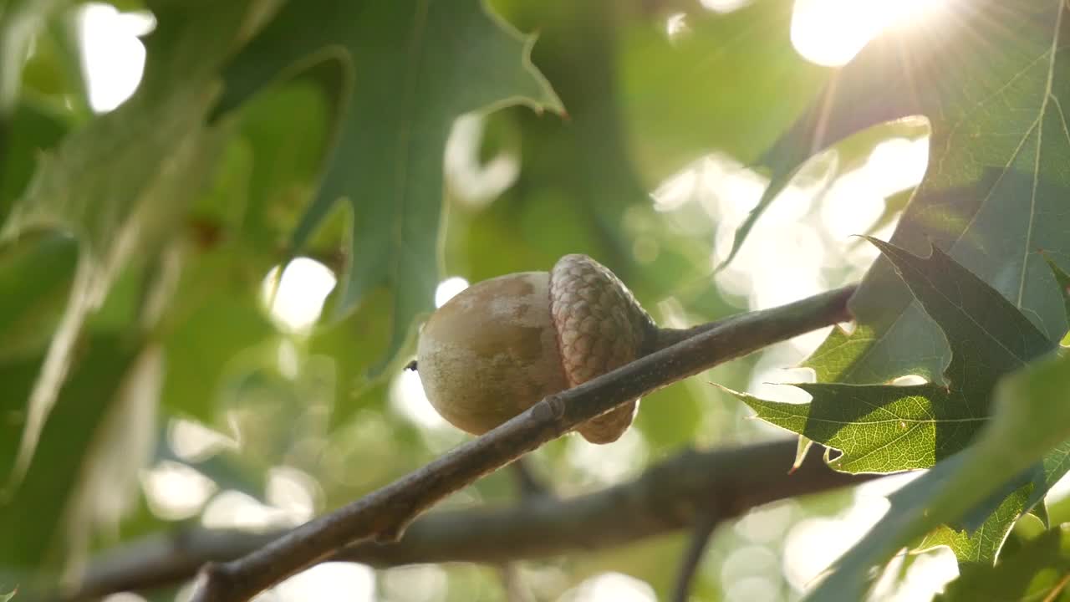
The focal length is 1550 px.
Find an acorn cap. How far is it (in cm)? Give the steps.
Position in the image: (597, 334)
Opposite edges: (582, 256), (616, 438)
Apparent size = √((616 - 582)² + (438 - 256)²) = 185 px
Actual size ≈ 2.0 cm
Depth = focal length × actual size / apparent size = 1550 × 2.0 / 185 = 16.8 cm
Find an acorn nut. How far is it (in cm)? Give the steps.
Position in the image: (532, 345)
Opposite edges: (420, 373), (648, 315)
Apparent size = √((648 - 420)² + (373 - 315)²) = 235 px
Actual size ≈ 2.5 cm
Depth = focal length × actual size / apparent size = 1550 × 2.5 / 235 = 16.5 cm
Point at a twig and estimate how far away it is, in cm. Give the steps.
Position in the image: (508, 446)
Opposite edges: (193, 597), (851, 286)
Apparent size = √((851 - 193)² + (597 - 286)²) = 728 px
Actual size ≈ 6.7 cm
Depth = focal length × actual size / apparent size = 1550 × 6.7 / 728 = 14.3 cm
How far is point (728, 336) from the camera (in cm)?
14.5
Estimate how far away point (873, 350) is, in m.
0.160
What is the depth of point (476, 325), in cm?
16.1
